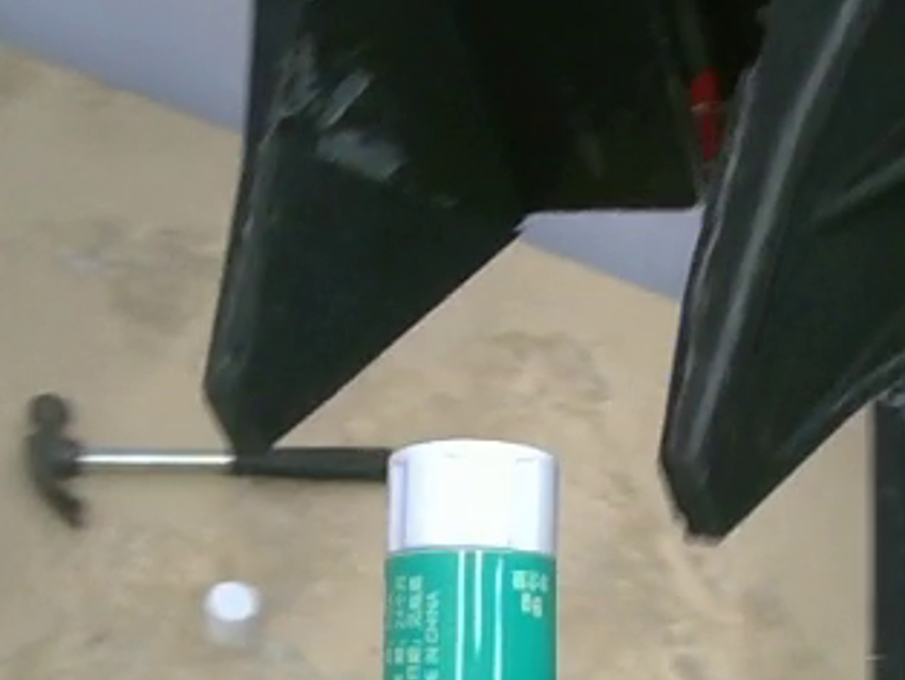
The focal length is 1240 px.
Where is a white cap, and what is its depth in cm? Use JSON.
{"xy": [468, 488], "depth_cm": 13.1}
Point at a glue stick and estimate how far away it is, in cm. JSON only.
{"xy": [468, 661], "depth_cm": 12.8}
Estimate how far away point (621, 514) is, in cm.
64.6
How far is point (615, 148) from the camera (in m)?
0.215
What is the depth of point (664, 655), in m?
0.594
